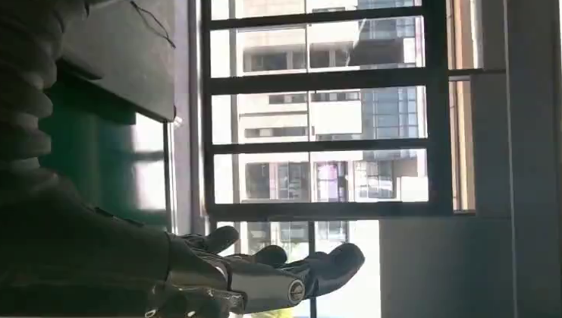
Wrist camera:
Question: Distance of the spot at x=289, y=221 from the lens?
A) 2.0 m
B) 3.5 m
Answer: B) 3.5 m

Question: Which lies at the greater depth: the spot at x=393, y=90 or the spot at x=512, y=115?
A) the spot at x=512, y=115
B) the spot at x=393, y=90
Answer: B) the spot at x=393, y=90

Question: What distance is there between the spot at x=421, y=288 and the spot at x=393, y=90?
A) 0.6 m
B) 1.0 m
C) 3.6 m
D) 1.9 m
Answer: D) 1.9 m

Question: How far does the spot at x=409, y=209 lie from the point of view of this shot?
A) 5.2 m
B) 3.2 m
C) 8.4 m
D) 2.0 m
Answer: B) 3.2 m

